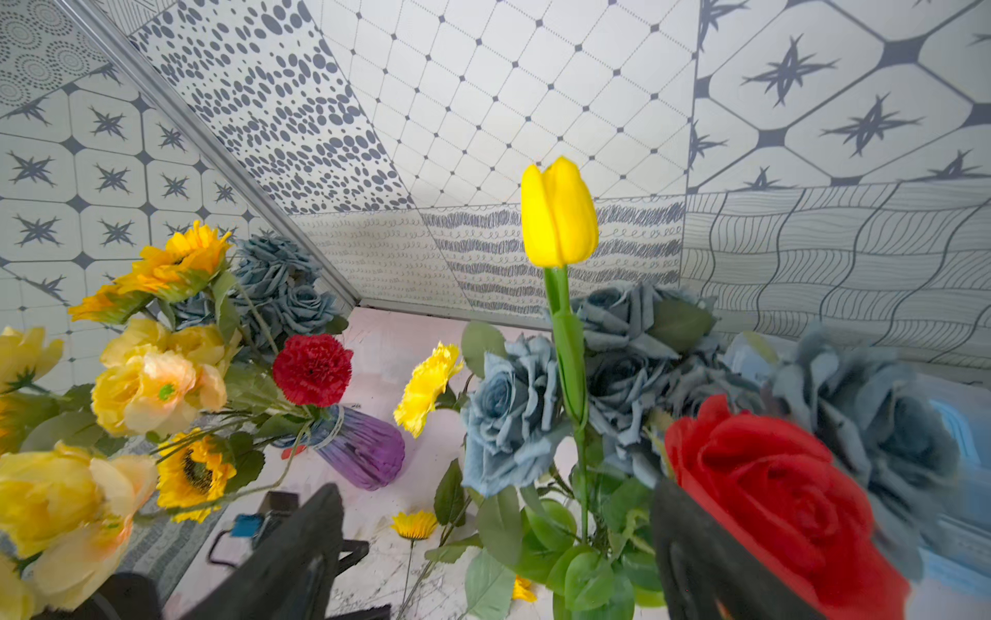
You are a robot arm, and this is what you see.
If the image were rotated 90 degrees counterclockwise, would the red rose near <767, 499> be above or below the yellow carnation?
above

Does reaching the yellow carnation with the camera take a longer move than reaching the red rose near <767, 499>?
yes

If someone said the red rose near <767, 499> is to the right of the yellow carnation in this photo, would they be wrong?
no

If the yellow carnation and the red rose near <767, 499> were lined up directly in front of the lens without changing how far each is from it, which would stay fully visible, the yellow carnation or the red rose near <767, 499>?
the red rose

